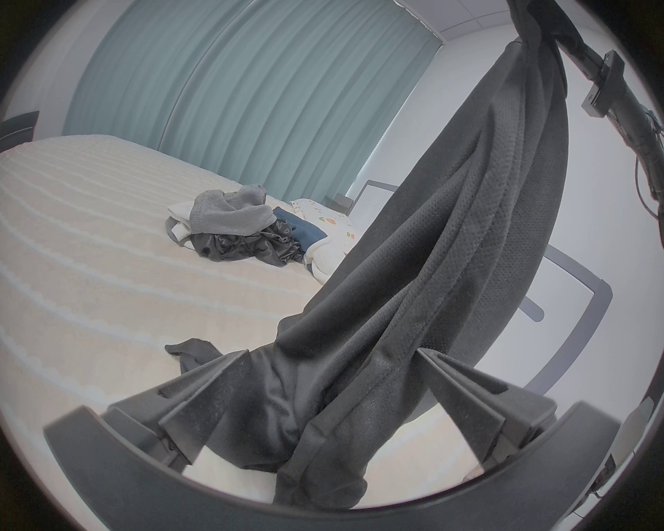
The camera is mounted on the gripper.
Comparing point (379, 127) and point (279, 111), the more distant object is point (379, 127).
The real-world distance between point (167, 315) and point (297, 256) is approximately 356 mm.
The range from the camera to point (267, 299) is 311 mm.
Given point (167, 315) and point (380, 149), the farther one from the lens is point (380, 149).
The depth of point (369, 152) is 1494 mm.
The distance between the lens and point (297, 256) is 500 mm.
